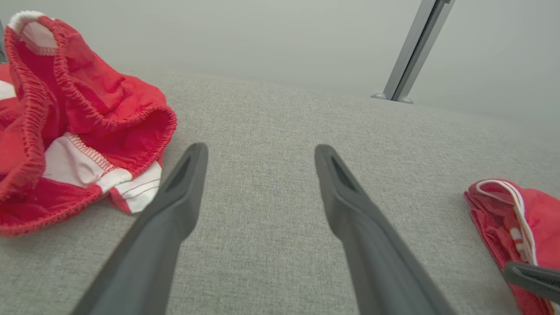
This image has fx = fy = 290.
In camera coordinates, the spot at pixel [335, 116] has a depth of 34.8 centimeters.
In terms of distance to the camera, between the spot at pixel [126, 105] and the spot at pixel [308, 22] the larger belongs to the spot at pixel [308, 22].
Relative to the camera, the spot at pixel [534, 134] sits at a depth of 40.1 centimeters.
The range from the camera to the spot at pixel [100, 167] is 19.9 centimeters.
